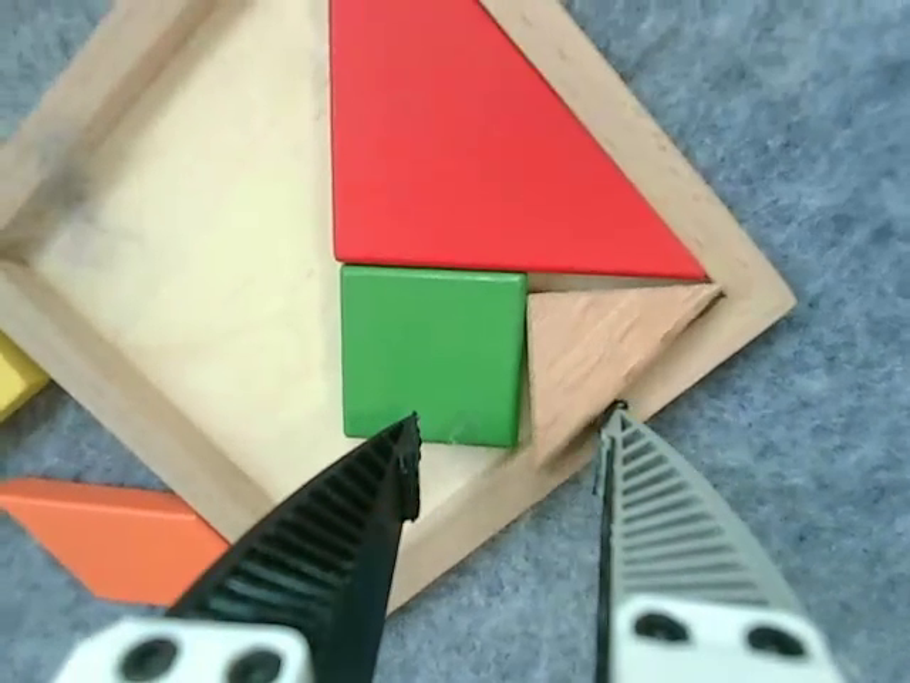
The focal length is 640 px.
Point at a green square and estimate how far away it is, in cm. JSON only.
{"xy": [434, 350], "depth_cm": 12.5}
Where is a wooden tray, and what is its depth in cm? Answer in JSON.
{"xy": [127, 411], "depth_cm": 13.7}
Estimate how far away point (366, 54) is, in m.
0.11
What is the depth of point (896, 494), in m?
0.13
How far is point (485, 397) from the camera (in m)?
0.13
